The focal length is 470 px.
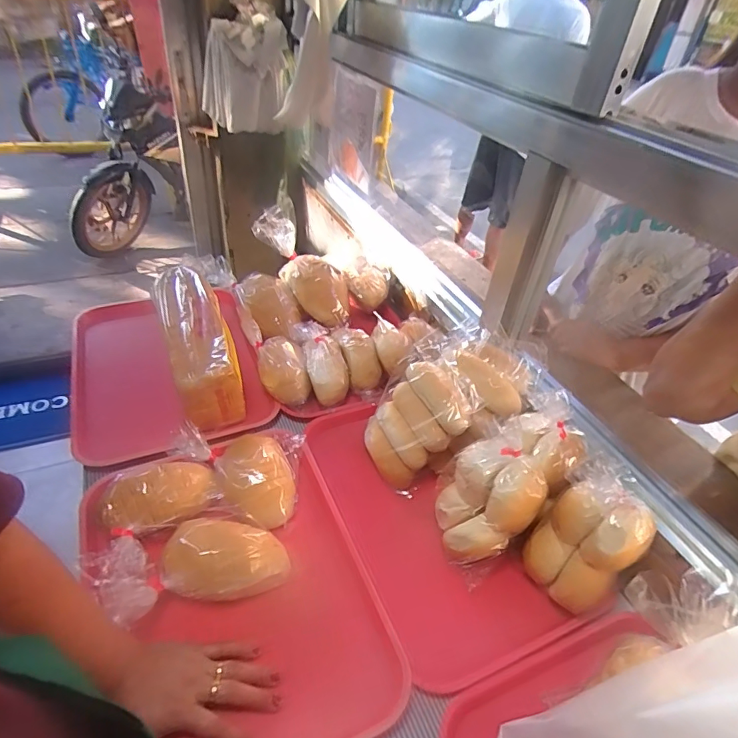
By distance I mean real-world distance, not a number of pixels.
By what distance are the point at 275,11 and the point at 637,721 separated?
150.6 cm

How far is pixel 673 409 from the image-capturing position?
62.4 cm

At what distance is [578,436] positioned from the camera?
0.597m

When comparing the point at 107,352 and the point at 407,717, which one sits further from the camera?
the point at 107,352

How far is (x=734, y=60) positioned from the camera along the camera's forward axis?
2.379 feet

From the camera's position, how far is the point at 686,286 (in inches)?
29.67

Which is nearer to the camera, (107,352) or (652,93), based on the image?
(652,93)

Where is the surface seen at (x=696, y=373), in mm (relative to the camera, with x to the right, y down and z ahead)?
(398, 5, 577)

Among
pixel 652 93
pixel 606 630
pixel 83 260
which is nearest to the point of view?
pixel 606 630

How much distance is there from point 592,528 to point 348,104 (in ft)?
3.276

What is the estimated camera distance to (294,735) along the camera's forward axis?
0.454 m

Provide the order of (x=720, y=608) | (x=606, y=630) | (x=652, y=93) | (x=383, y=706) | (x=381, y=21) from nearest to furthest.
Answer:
(x=720, y=608), (x=383, y=706), (x=606, y=630), (x=652, y=93), (x=381, y=21)

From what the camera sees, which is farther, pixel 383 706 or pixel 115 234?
pixel 115 234

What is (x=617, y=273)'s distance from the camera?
80.7cm

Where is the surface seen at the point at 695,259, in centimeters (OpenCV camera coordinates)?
(50.1, -16.8, 72.7)

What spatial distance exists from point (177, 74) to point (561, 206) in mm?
1248

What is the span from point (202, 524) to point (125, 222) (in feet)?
7.531

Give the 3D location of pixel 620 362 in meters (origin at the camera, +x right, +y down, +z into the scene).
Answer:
(0.441, -0.012, 0.831)

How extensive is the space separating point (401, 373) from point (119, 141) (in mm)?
2127

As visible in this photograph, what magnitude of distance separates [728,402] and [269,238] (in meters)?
0.773

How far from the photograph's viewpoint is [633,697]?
1.304 ft

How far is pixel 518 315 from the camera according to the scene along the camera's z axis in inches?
28.36

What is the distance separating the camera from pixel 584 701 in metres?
0.428
